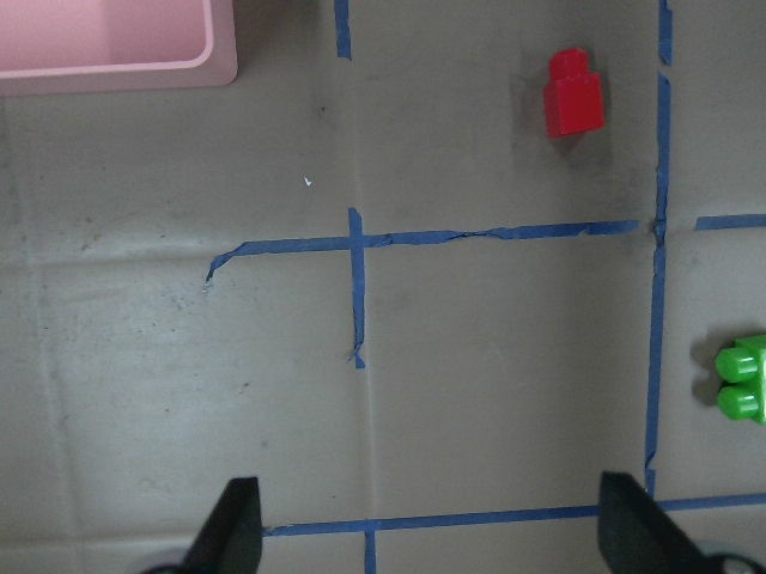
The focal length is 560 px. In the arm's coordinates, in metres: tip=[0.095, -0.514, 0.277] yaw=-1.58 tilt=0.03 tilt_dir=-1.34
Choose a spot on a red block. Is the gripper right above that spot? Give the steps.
Red block: pixel (572, 92)
Where the gripper would land: (390, 323)
Gap right in the image ≈ 0.127 m
Gap up in the image ≈ 0.164 m
Image right, in the arm's axes = (cos(yaw), sin(yaw)) = (cos(-1.58), sin(-1.58)) = (-0.009, -1.000)
Image up, in the arm's axes = (-sin(yaw), cos(yaw)) = (1.000, -0.009)
Move = gap right × image right + gap up × image up = 0.127 × (-0.009, -1.000) + 0.164 × (1.000, -0.009) = (0.163, -0.128) m
Target = tip + move = (0.095, -0.514) + (0.163, -0.128) = (0.258, -0.642) m
Distance to move = √(0.163² + (-0.128)²) = 0.207 m
Lined up (within 0.02 m)? 0.207 ≥ 0.02, so no
